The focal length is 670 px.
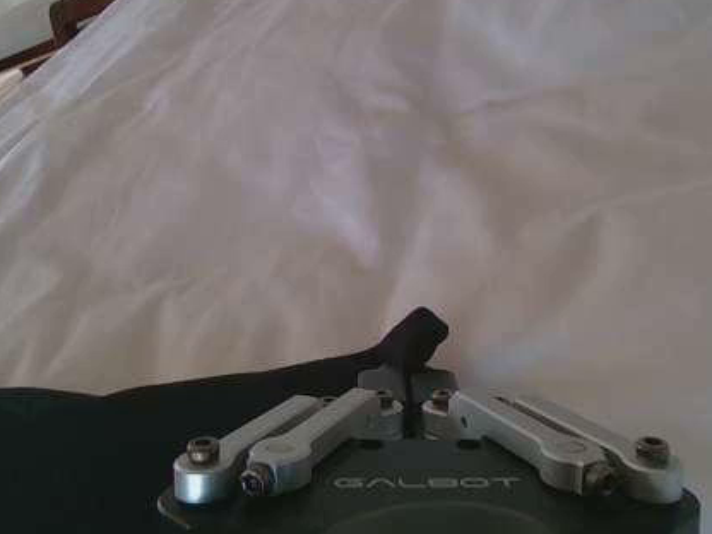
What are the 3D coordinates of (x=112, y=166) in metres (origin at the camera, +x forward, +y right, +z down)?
(0.502, -0.183, -0.075)

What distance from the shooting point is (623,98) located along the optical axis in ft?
1.04

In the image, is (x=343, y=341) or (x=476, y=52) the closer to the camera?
(x=343, y=341)

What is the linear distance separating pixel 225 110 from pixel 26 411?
0.888 feet

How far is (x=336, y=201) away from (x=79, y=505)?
0.614 ft

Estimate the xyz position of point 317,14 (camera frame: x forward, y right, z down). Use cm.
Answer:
(56.5, -3.3, -21.8)

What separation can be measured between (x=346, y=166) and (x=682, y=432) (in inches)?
9.31

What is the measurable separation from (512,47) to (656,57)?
0.305 feet

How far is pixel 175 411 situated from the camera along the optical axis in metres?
0.28

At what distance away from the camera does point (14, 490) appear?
0.873ft

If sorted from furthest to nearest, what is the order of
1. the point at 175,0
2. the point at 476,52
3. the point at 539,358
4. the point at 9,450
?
the point at 175,0, the point at 476,52, the point at 9,450, the point at 539,358

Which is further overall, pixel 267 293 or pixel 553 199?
pixel 267 293

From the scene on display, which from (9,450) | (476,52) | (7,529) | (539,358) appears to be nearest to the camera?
(539,358)

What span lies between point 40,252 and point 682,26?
0.41m

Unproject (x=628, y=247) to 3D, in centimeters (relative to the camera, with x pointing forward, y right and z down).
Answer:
(24.8, 10.2, -0.7)

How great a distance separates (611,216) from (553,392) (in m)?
0.09

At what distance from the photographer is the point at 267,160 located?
0.42 m

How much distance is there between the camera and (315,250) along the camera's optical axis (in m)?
0.33

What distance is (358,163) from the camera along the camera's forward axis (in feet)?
1.24

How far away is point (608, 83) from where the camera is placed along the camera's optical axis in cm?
33.1

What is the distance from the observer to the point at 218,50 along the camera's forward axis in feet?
1.97

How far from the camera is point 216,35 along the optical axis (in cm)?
64.4
